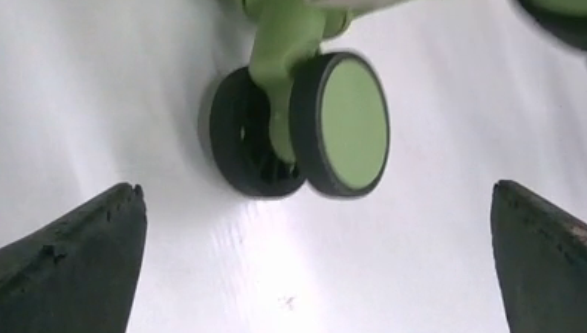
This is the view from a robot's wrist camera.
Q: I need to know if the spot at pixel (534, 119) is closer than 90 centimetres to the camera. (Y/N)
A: Y
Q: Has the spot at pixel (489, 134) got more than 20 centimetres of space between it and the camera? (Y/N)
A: Y
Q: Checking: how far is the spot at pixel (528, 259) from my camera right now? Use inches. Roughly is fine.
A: Approx. 5 inches
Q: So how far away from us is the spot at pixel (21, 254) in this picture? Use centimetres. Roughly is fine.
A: Approx. 10 centimetres
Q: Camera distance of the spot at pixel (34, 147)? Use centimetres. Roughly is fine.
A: Approx. 21 centimetres
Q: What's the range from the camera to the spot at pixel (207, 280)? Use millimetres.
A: Approx. 245 millimetres
